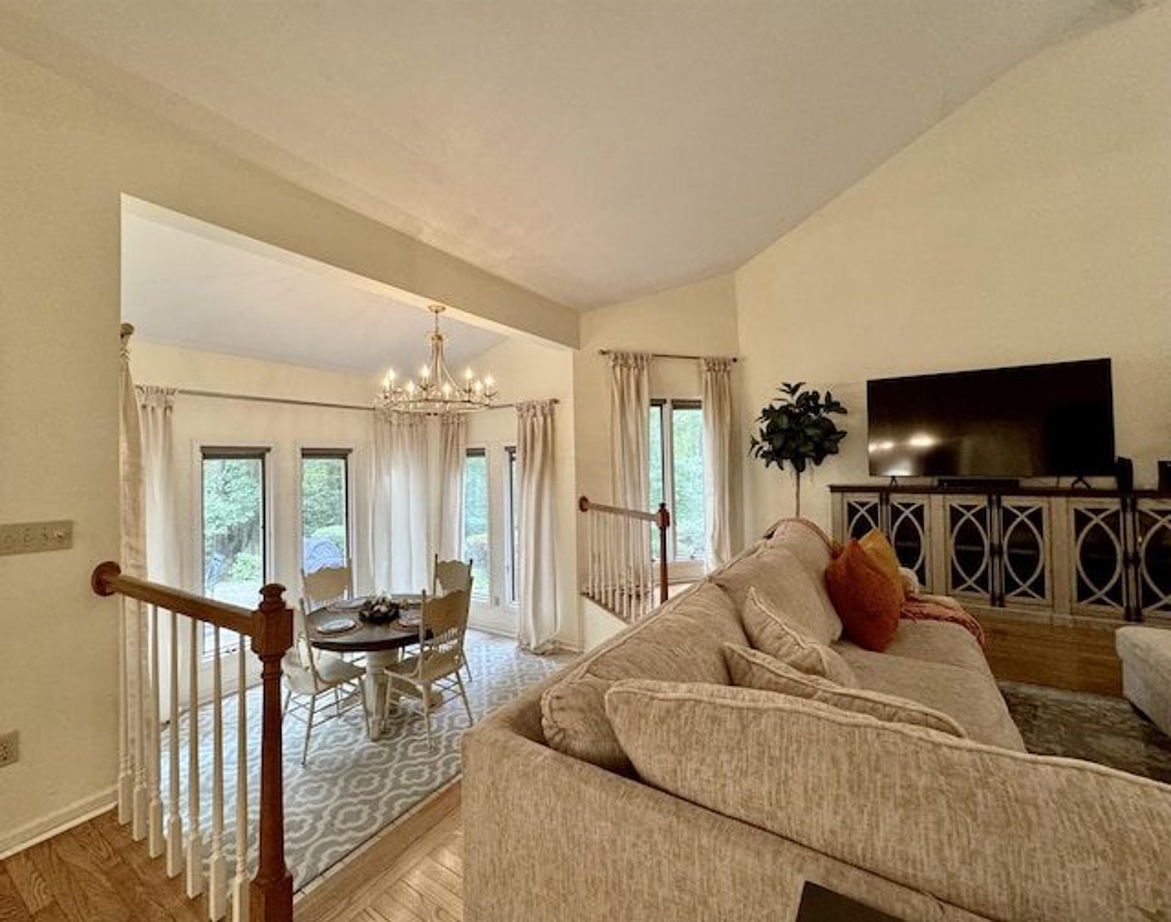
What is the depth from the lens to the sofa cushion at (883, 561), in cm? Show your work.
Edges: (865, 534), (907, 596)
Actual size across the view ~ 38.7 cm
Size in the image = sqrt((907 - 865)**2 + (596 - 534)**2) = 75 px
Focal length ~ 500 px
Distance from the camera = focal length * actual size / size in the image = 500 * 38.7 / 75 = 258.0 cm
